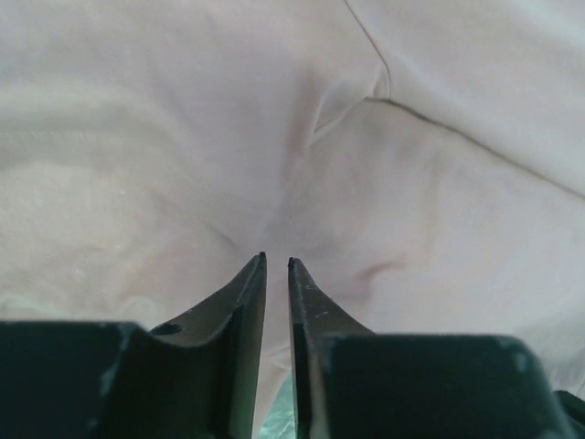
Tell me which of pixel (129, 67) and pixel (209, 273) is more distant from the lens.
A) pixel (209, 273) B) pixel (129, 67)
A
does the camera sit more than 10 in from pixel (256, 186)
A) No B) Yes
A
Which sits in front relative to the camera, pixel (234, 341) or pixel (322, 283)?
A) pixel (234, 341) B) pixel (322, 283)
A
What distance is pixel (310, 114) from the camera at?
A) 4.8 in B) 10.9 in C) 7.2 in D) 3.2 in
C
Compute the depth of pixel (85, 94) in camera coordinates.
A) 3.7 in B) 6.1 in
B
